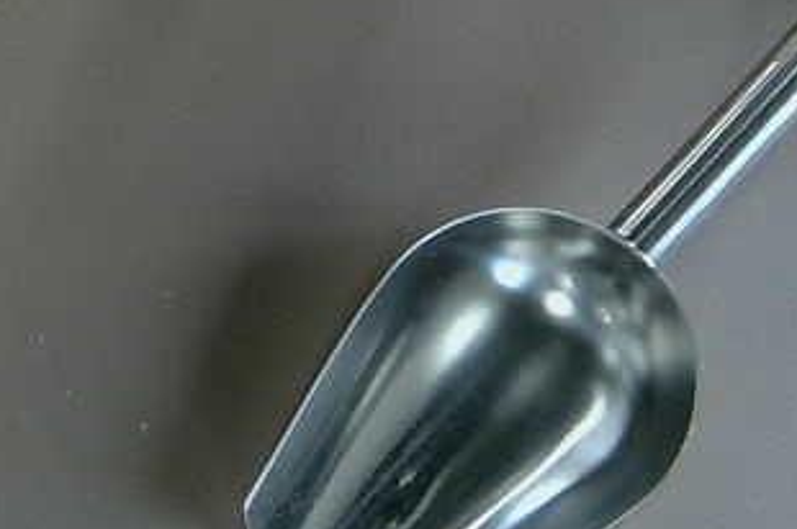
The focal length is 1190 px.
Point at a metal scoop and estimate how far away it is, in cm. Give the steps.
Location: (505, 399)
Opposite edges: (485, 214), (691, 419)
Apparent span = √((691 - 485)² + (419 - 214)²) = 291 px
Physical span ≈ 8.1 cm
Distance = focal length × physical span / apparent span = 1190 × 8.1 / 291 = 33.1 cm
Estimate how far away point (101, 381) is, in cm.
38.1
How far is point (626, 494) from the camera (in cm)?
34.0
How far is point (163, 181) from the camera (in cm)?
39.2
